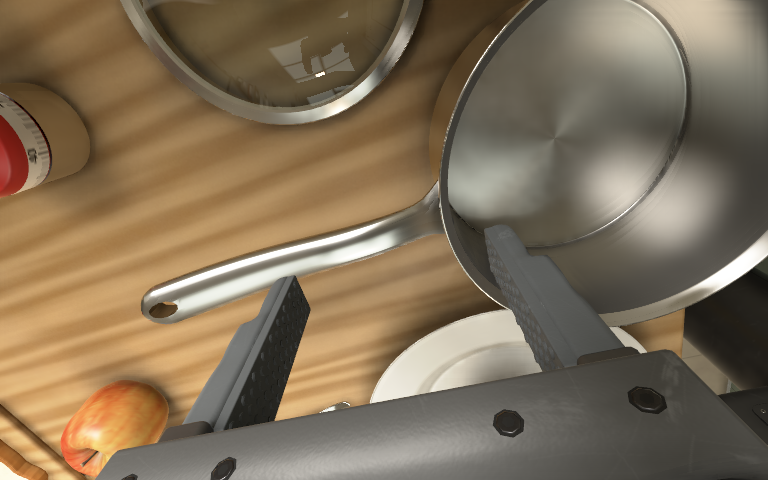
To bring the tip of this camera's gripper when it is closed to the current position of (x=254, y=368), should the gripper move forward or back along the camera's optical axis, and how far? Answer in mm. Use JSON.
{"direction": "back", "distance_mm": 46}

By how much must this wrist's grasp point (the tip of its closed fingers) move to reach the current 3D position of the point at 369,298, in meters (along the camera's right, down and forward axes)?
(-0.016, 0.037, 0.150)

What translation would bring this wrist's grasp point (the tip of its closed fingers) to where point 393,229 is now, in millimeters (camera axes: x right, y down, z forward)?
(1, -19, 28)

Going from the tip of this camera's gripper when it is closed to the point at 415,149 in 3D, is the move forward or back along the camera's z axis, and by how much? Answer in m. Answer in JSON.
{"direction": "forward", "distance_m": 0.093}

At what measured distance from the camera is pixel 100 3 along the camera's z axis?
211 mm

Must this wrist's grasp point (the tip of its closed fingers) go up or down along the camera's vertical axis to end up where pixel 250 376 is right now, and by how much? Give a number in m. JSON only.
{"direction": "down", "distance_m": 0.027}

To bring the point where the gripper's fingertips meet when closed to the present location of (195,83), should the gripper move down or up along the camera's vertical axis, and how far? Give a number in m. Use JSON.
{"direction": "up", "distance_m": 0.111}

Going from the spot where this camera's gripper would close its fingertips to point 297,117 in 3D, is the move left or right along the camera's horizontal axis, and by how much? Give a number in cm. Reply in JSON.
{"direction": "left", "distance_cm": 5.9}

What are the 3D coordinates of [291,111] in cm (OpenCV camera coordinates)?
(-5.9, -8.2, 22.5)

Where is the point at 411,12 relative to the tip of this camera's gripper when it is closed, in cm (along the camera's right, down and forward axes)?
(1.2, -14.3, 4.6)

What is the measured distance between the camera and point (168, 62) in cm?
21.4

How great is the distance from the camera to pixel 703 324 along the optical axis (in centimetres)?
56.0

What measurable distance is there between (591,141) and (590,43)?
0.060 m

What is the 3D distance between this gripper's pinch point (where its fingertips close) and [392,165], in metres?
0.119

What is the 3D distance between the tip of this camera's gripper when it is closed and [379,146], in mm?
122

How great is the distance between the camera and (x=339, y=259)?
0.609 feet

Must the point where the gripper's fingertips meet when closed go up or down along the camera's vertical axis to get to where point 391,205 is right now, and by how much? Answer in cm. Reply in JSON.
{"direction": "up", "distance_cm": 4.0}

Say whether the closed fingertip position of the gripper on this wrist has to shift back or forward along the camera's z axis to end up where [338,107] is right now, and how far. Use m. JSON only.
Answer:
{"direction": "forward", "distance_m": 0.070}

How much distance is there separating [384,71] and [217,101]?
0.108 m

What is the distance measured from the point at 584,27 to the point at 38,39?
336 mm
